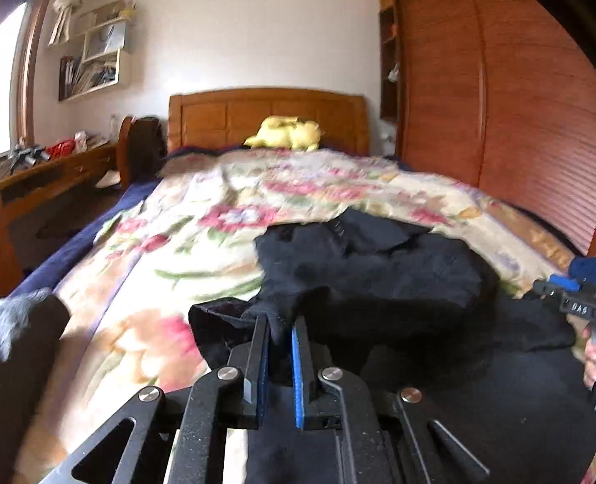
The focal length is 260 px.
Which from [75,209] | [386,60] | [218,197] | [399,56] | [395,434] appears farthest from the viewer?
[386,60]

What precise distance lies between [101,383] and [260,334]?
223mm

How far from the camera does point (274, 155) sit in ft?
4.463

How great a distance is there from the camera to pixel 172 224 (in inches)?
21.84

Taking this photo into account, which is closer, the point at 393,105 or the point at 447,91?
the point at 447,91

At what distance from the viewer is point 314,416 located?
60 mm

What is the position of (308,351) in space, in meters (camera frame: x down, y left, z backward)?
(0.041, -0.004, -0.090)

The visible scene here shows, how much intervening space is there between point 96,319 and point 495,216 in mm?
974

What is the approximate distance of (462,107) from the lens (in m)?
0.943

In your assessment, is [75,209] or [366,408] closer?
[366,408]

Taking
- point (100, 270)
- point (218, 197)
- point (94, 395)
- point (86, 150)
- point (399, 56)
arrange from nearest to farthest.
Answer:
1. point (94, 395)
2. point (100, 270)
3. point (218, 197)
4. point (86, 150)
5. point (399, 56)

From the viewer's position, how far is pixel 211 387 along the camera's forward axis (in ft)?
0.211

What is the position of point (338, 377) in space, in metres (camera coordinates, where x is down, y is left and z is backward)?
(0.043, -0.013, -0.073)

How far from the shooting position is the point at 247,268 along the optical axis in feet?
1.287

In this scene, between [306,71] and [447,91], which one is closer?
[447,91]

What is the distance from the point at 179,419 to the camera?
0.056m

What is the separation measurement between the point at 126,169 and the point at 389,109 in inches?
70.32

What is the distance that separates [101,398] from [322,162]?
4.396ft

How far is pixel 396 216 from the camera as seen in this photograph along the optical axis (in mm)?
632

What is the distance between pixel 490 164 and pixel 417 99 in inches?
27.13

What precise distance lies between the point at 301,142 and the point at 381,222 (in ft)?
3.630

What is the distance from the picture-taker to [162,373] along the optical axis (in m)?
0.204

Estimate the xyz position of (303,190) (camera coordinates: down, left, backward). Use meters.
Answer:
(-0.175, -0.020, -0.852)
